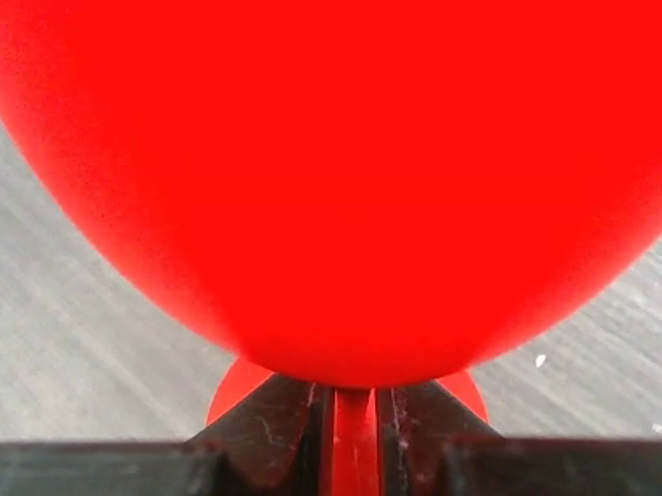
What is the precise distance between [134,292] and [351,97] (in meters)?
0.151

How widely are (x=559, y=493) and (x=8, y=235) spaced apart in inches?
7.98

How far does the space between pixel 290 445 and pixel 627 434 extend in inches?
5.09

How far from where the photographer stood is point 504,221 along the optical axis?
64mm

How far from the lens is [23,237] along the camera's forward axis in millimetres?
200

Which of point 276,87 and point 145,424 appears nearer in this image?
point 276,87

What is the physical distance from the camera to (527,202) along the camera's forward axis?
0.203 feet

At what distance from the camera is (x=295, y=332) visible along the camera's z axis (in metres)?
0.079

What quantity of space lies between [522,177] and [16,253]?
0.178 m

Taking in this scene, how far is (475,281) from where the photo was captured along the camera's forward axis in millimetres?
70

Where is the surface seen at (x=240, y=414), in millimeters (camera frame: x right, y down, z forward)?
(-13, 24, 91)

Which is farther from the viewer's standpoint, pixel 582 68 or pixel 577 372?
pixel 577 372

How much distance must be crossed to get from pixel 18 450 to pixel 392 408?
0.065 meters

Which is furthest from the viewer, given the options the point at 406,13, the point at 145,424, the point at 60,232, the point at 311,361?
the point at 60,232

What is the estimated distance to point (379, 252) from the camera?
6.7 cm

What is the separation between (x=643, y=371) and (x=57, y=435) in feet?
0.537

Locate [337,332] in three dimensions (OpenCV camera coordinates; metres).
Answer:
(0.001, 0.010, 0.078)

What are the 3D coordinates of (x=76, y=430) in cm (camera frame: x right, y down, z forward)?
(-6.5, 4.7, 16.4)

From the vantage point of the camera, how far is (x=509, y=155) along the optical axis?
5.8 cm

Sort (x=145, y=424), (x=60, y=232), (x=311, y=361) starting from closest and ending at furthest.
(x=311, y=361), (x=145, y=424), (x=60, y=232)

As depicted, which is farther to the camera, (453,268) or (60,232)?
(60,232)

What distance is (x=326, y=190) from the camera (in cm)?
6.1

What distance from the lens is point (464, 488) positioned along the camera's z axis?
0.036 metres
